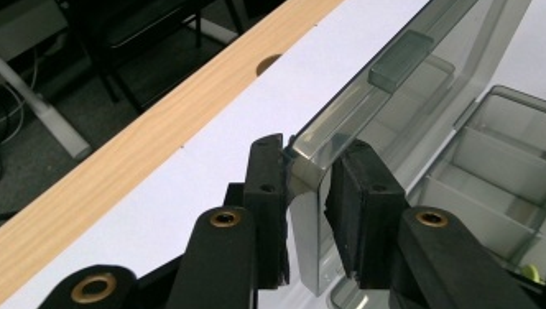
Relative to the camera, the raised lid at (x=395, y=74) sits at a depth of 99 mm.
Pixel (x=63, y=196) and pixel (x=13, y=96) differ in depth, and the closer of them is pixel (x=63, y=196).
How much farther pixel (x=293, y=25) is than pixel (x=35, y=276) from the camera: 180 mm.
The raised lid at (x=395, y=74) lies at a distance from pixel (x=293, y=25) of about 383 mm.
